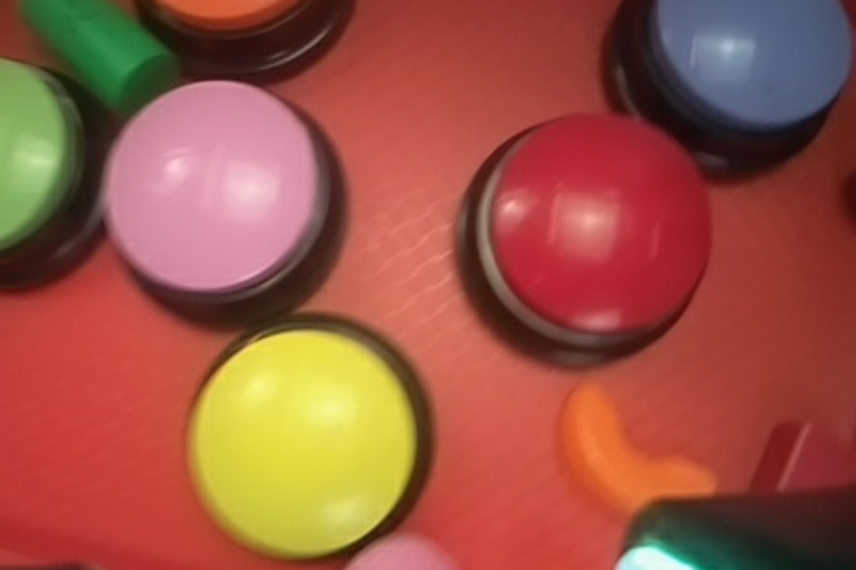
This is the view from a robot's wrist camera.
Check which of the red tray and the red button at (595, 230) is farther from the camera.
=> red tray
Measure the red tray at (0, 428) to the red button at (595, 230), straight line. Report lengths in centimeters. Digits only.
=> 22.5
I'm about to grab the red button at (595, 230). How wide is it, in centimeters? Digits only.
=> 7.3
